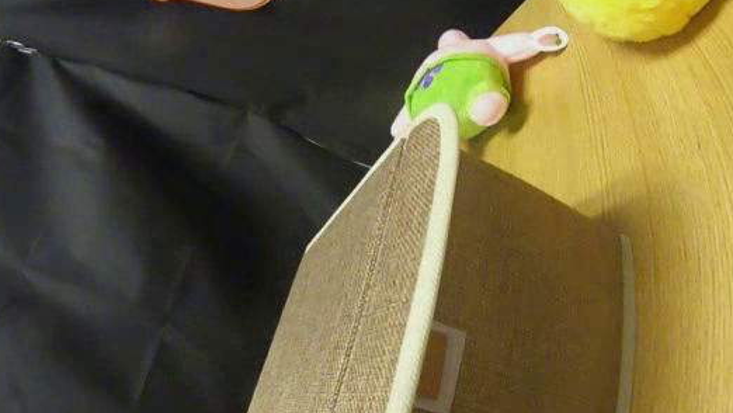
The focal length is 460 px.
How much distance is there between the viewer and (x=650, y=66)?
305mm

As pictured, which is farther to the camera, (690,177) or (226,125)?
(226,125)

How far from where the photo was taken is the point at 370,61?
93.4 centimetres

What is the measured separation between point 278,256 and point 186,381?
378mm

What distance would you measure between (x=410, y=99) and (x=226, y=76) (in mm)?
692

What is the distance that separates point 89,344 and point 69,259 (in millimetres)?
226

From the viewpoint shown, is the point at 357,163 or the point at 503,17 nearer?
the point at 503,17

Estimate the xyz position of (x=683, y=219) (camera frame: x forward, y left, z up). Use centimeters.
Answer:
(23.2, -19.2, -0.1)

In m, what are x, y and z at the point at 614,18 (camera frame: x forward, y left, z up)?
(0.274, -0.179, 0.162)

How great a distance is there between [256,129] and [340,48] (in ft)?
1.14

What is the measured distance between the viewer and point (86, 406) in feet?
2.39

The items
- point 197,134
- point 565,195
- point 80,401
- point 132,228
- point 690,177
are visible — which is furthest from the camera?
point 197,134

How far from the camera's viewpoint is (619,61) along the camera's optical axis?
34.8 centimetres

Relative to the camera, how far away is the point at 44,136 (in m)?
0.98

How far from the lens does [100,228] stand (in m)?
0.91

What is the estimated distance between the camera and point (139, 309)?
86.1 centimetres

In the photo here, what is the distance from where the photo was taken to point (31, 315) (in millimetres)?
778

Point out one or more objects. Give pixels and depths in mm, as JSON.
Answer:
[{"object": "small plush toy", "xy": [468, 89], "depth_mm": 476}, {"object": "wooden table", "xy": [685, 165], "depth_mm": 245}, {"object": "storage box", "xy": [532, 360], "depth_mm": 186}]
